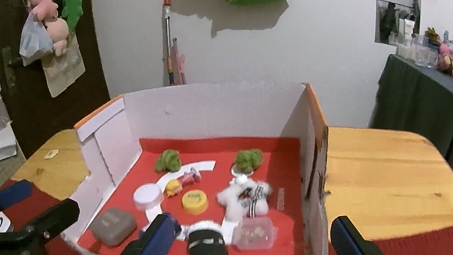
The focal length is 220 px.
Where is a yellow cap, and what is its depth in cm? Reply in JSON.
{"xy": [194, 201], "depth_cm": 24.1}
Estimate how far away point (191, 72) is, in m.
1.214
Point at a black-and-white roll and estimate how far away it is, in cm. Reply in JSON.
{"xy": [208, 247], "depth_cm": 17.4}
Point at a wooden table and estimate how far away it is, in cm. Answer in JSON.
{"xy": [391, 176], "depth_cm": 27.4}
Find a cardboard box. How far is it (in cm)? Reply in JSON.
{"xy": [216, 107], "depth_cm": 30.0}
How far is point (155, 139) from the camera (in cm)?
32.9
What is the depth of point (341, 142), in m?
0.353
